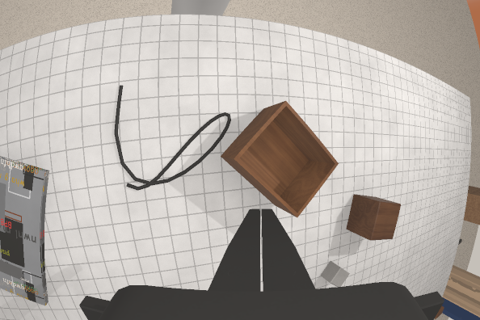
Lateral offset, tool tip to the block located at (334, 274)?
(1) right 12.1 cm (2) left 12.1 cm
1
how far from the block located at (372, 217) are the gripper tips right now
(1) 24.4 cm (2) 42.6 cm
1
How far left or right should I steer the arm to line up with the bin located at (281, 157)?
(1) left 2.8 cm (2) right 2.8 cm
2
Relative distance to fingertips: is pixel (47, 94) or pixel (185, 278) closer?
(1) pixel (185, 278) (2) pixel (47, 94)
1
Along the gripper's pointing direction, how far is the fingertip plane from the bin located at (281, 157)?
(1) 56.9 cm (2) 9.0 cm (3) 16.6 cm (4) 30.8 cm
3
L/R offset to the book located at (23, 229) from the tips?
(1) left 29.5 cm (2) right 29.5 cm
1
